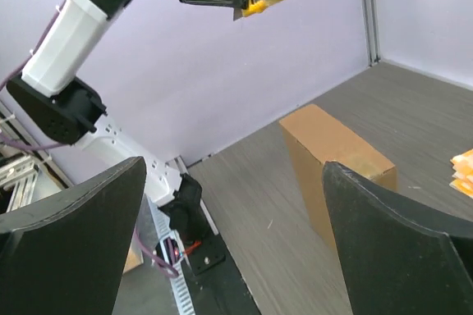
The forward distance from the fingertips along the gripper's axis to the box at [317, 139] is 182 millimeters.
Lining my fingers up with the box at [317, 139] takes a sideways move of 107 millimeters right.
